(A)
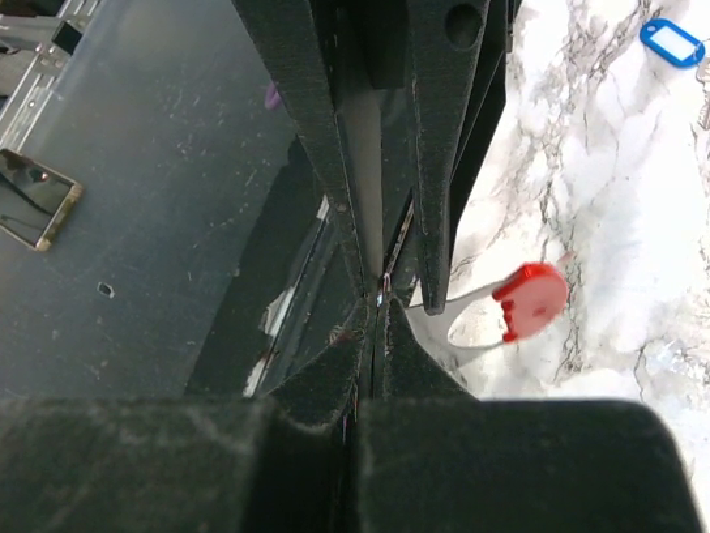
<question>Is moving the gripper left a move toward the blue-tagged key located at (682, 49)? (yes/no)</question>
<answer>no</answer>
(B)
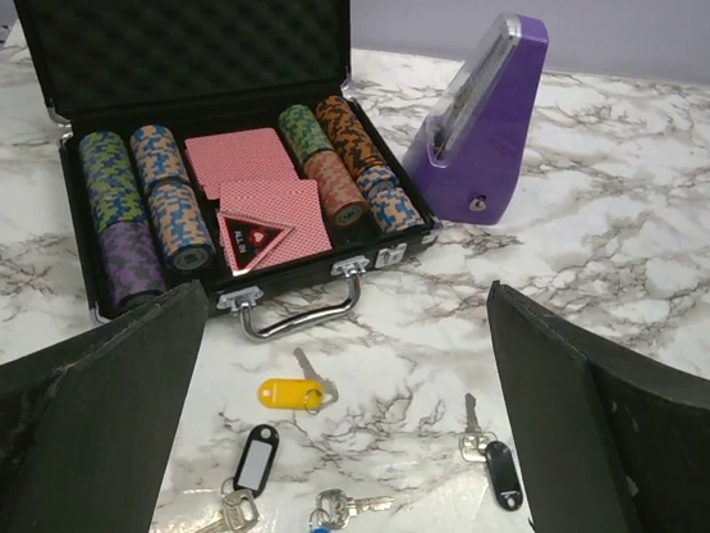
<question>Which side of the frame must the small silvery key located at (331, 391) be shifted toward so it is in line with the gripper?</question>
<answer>right</answer>
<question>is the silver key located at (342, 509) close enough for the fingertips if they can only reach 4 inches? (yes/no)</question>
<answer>no</answer>
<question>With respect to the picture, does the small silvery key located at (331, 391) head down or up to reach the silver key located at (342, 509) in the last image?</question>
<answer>down</answer>
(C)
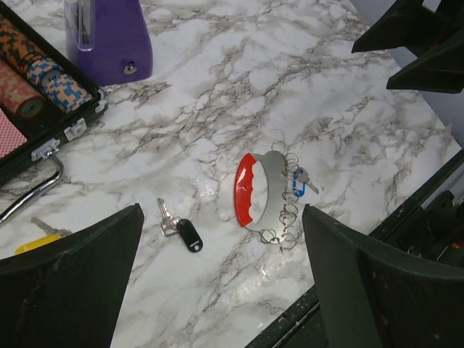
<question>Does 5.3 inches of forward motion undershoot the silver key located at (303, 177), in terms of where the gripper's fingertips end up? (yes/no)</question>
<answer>yes</answer>
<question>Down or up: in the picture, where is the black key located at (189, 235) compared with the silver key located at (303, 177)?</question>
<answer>down</answer>
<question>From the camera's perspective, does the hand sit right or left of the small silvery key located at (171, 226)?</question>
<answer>right</answer>
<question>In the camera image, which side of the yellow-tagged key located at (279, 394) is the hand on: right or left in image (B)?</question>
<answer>right</answer>
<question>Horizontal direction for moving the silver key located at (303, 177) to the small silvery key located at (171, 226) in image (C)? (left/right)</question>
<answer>left</answer>
